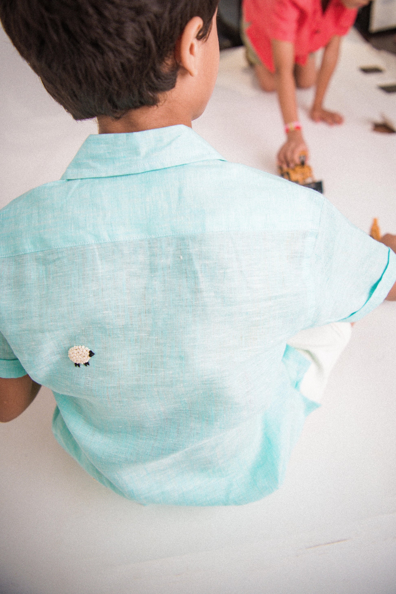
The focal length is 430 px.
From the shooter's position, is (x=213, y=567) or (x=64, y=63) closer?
(x=64, y=63)

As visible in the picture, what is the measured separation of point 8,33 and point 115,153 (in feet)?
0.52

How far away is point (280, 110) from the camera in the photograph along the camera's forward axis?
1.67 metres

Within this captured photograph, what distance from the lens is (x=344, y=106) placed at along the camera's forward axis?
1867mm

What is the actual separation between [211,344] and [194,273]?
0.09 m

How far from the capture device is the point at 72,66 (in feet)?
1.45

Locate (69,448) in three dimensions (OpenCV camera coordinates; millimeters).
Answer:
(-235, 278, 786)

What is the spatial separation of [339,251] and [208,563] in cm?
62

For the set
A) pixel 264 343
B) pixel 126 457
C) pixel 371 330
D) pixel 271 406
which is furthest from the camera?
pixel 371 330

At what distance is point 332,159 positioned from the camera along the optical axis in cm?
160

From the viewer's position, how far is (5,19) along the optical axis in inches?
17.1

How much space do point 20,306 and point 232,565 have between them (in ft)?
2.00

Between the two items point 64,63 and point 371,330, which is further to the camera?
point 371,330

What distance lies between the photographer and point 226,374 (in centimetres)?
52

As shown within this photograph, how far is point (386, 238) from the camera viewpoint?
85 centimetres

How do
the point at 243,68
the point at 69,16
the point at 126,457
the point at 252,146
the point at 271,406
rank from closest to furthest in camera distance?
the point at 69,16
the point at 126,457
the point at 271,406
the point at 252,146
the point at 243,68

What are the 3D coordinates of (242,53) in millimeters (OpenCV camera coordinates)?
(247, -1367, 2412)

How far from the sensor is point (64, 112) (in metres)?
1.88

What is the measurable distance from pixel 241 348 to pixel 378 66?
219 centimetres

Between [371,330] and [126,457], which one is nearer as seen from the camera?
[126,457]

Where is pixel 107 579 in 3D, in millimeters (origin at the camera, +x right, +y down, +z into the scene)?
(-163, 509, 775)

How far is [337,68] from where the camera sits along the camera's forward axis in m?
2.13

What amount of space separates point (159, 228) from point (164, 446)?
326mm
